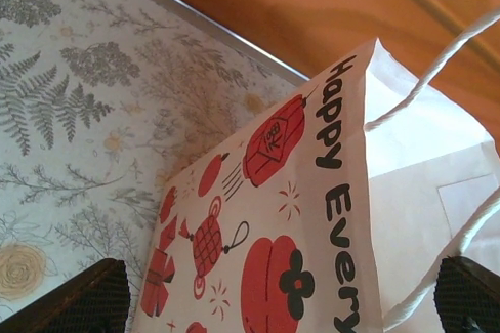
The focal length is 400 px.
claw tip to the bag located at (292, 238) distance - 0.106 meters
